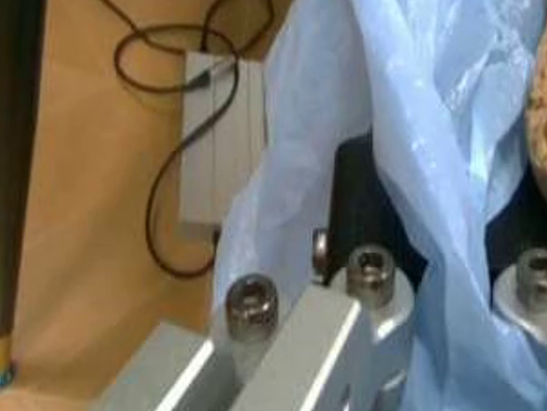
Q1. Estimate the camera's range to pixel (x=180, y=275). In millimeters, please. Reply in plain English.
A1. The distance from the camera to pixel (x=180, y=275) comes out to 909 millimetres.

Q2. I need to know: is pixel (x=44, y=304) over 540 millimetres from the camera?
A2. Yes

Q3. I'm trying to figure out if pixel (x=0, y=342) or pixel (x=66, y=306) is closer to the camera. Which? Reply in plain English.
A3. Of pixel (x=0, y=342) and pixel (x=66, y=306), the one in front from the camera's view is pixel (x=0, y=342).

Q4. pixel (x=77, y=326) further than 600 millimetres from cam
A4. Yes

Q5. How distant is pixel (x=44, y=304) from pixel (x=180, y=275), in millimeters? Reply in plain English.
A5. Pixel (x=44, y=304) lies at a distance from pixel (x=180, y=275) of about 178 millimetres.

